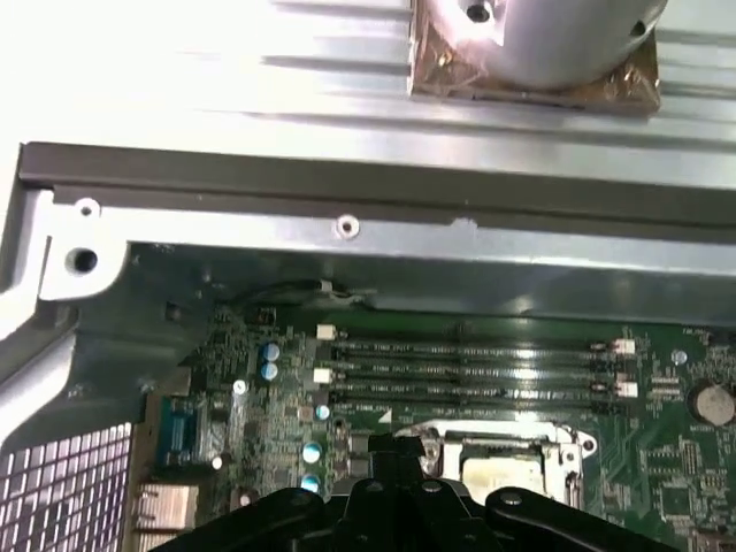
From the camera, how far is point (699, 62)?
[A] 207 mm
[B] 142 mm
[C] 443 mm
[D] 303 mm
[D]
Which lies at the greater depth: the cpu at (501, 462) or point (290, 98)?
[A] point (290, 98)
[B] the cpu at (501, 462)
[A]
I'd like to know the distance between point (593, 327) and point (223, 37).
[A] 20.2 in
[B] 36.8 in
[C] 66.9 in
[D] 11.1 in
[D]
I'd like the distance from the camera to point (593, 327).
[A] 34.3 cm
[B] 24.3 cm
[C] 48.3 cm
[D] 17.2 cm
[B]
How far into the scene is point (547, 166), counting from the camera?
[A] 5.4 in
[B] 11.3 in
[B]
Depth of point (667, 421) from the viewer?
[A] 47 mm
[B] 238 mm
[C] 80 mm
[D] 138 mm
[B]
